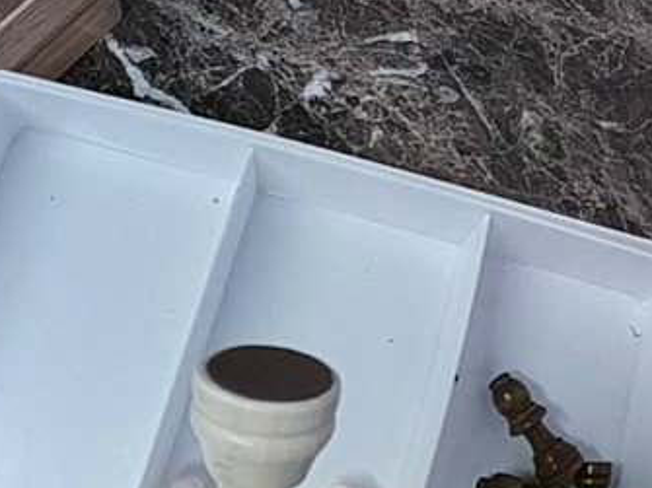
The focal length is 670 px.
(1) What's farther from the viewpoint: the point at <318, 43> or the point at <487, 387>?
Solution: The point at <318, 43>.
(2) Estimate the distance between the camera and the point at <230, 415>. Answer in meters.
Solution: Approx. 0.073m.
(3) Quick one: the point at <444, 403> or the point at <34, 255>, which is farther out from the camera?
Solution: The point at <34, 255>.
(4) camera distance: the point at <156, 65> less than the point at <74, 383>?
Solution: No.
(5) Please estimate how far the point at <156, 65> lies from the point at <444, 403>. Answer in meters.
Solution: Approx. 0.172m.
(6) How far apart are the point at <34, 255> and the point at <487, 387> in real space, point to point? Answer in meters.
Solution: Approx. 0.171m.
